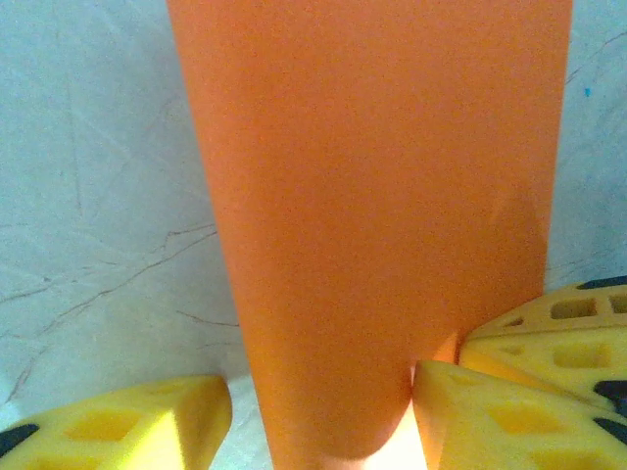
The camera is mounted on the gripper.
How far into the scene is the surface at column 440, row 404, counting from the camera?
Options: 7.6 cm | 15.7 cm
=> 7.6 cm
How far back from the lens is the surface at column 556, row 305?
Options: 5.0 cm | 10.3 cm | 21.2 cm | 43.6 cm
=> 10.3 cm
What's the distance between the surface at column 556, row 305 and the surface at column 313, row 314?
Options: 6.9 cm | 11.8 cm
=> 6.9 cm
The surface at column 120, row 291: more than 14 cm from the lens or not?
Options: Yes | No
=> No
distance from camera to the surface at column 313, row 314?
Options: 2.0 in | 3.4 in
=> 3.4 in
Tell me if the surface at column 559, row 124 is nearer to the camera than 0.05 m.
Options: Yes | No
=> No
